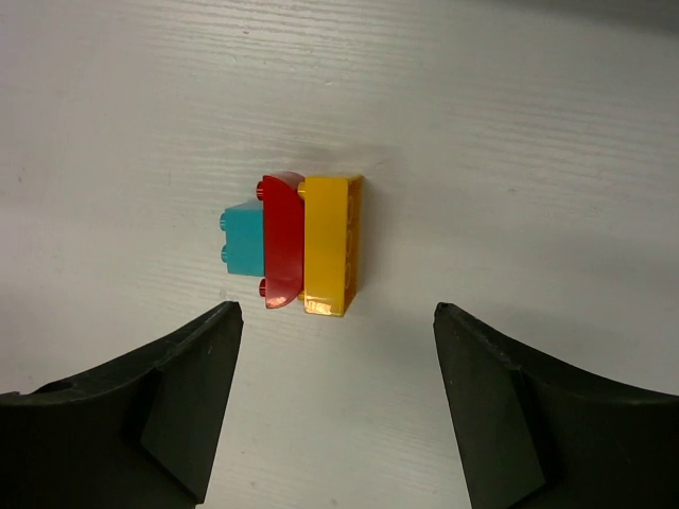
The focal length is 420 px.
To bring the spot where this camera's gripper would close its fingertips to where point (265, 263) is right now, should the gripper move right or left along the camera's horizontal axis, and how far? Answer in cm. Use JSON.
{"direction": "left", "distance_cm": 3.2}

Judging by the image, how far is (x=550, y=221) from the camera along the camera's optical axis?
0.192 metres

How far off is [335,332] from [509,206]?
0.110 metres

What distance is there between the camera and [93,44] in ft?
0.717

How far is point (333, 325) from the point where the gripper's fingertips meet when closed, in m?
0.081

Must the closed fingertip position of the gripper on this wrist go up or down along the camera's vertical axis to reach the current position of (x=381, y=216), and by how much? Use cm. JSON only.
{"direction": "up", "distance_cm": 3.9}

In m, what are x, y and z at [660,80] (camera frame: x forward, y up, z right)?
(0.170, 0.071, 0.133)

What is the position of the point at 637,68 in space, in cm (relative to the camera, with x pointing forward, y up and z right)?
(17.0, 7.6, 12.4)

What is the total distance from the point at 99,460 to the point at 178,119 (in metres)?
0.190

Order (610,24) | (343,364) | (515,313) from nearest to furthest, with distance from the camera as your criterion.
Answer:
1. (610,24)
2. (515,313)
3. (343,364)

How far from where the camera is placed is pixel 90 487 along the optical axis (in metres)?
0.066

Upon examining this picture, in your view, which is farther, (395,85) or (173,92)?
(173,92)

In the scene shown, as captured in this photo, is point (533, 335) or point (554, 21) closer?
point (554, 21)

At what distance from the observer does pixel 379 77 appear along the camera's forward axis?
193 millimetres

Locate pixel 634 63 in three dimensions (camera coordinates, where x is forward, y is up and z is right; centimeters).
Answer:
(17.0, 7.8, 12.3)

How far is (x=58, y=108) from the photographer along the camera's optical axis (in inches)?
9.15

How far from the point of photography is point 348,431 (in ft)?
0.796

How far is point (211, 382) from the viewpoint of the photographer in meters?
0.118

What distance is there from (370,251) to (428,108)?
74 mm

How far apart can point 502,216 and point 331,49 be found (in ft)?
0.367

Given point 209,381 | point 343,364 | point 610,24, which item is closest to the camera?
point 209,381

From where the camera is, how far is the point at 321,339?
23.2 centimetres

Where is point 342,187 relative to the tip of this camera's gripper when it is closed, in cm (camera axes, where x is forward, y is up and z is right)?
(2.7, 4.8, 0.3)

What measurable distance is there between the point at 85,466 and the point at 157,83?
0.203 m

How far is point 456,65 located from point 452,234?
77 mm

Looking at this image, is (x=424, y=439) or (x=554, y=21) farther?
(x=424, y=439)

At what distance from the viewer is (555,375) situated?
79mm
